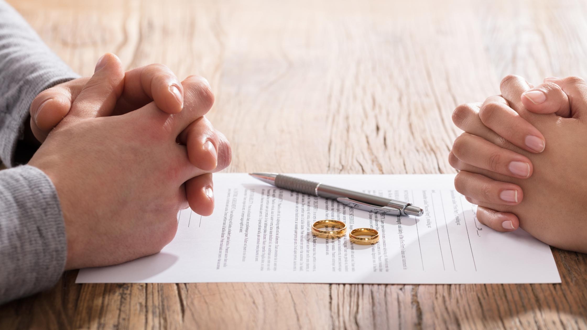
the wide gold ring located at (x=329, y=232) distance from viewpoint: 20 inches
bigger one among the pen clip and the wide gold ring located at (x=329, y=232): the pen clip
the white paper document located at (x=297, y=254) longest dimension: 11 inches
